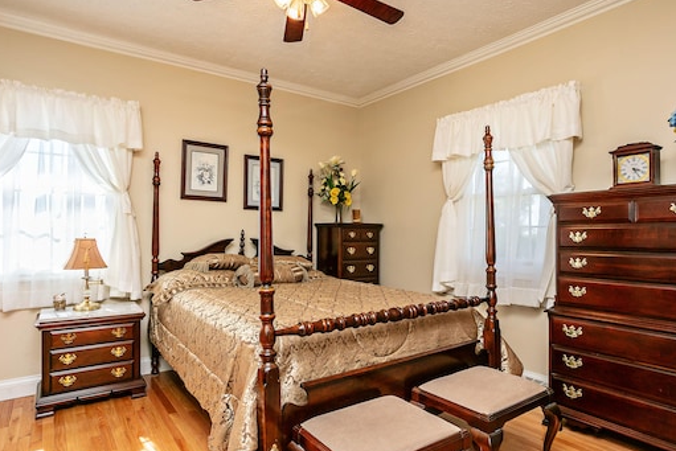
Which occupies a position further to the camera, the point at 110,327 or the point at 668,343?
the point at 110,327

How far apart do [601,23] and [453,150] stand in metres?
1.39

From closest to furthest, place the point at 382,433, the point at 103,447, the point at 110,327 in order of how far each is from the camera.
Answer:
the point at 382,433
the point at 103,447
the point at 110,327

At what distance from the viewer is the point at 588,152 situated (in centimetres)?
296

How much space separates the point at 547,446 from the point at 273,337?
1.58 meters

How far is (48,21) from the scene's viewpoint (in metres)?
3.17

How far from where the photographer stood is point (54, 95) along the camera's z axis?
3197 mm

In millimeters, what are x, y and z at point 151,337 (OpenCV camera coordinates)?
(-1603, 970, 3485)

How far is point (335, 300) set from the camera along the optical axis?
2.65 metres

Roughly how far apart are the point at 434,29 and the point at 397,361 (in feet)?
8.50

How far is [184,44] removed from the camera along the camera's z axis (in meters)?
3.52

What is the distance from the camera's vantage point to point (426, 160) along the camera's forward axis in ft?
13.7

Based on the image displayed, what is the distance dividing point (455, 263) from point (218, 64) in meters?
2.93

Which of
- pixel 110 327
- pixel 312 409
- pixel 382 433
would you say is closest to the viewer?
pixel 382 433

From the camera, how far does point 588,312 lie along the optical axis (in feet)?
8.14

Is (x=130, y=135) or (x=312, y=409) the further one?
(x=130, y=135)

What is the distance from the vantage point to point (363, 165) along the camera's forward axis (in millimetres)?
4988

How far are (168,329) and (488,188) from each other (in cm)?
249

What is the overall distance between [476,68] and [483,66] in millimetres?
68

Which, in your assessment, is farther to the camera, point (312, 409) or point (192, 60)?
point (192, 60)

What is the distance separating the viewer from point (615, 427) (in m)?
2.29

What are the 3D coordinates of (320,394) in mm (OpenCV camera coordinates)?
(-79, 785, 1860)

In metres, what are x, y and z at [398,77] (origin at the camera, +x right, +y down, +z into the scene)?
(0.64, -1.55, 4.27)
